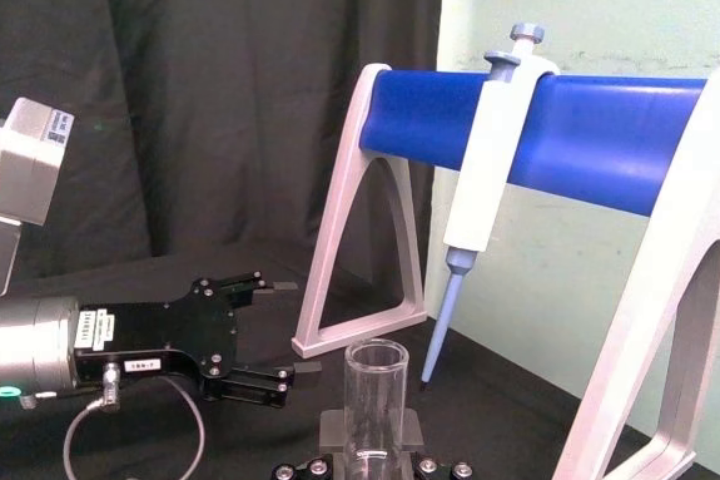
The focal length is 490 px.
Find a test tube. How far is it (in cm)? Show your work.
Position in the image: (375, 361)
Opposite edges: (346, 431), (401, 431)
Size in pixels = 401 − 346 = 55 px
Actual size ≈ 1.6 cm
Depth = focal length × actual size ÷ size in pixels = 490 × 1.6 ÷ 55 = 14.3 cm
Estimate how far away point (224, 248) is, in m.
0.765
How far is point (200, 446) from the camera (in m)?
0.330
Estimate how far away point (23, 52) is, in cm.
55.4
